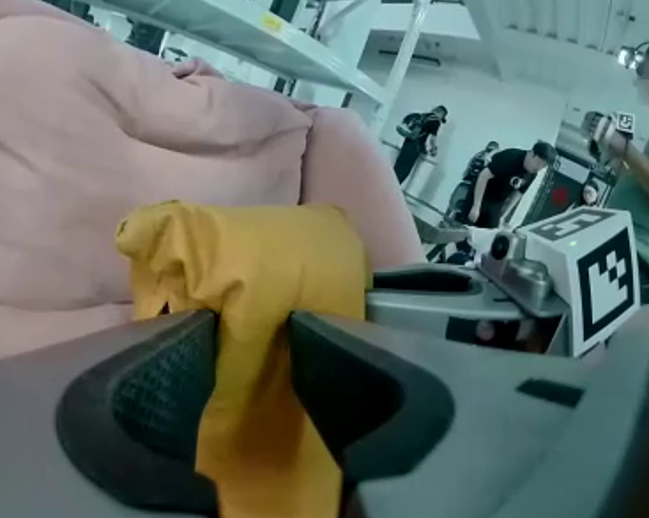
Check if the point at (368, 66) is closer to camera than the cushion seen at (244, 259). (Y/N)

N

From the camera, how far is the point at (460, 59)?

Approx. 363.1 cm

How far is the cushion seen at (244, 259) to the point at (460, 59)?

Approx. 534.1 cm

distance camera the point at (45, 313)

Approx. 13.1 cm

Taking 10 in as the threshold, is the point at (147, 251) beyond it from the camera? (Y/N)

N

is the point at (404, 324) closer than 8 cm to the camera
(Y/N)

N

